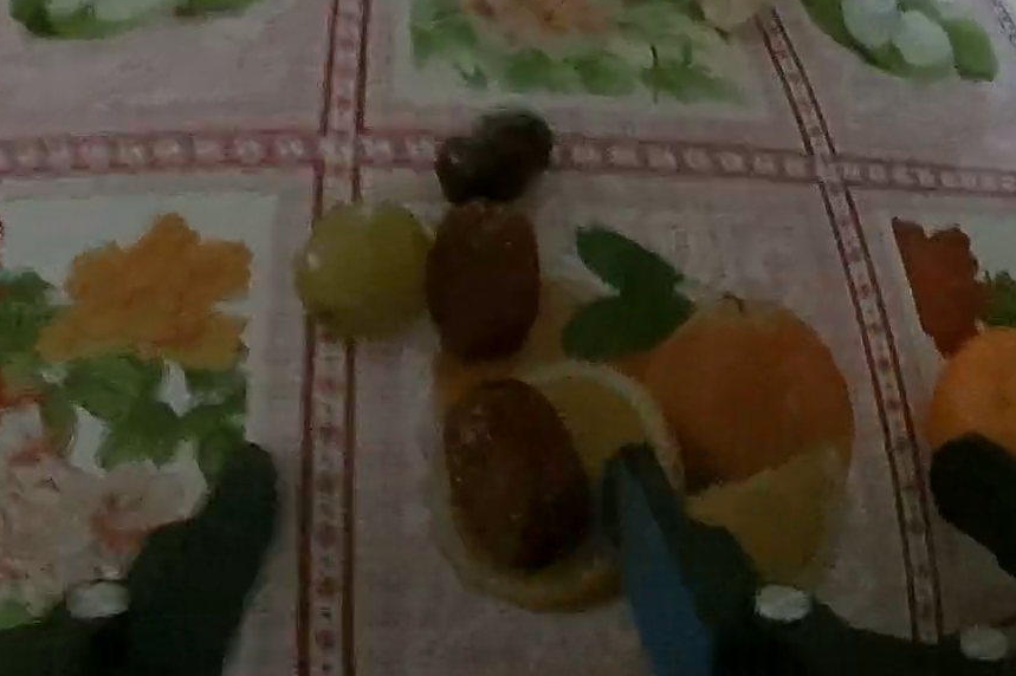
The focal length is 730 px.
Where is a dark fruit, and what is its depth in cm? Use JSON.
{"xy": [518, 482], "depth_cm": 11.1}
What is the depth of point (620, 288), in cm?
14.5
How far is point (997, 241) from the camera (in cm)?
15.9
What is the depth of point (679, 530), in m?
0.09
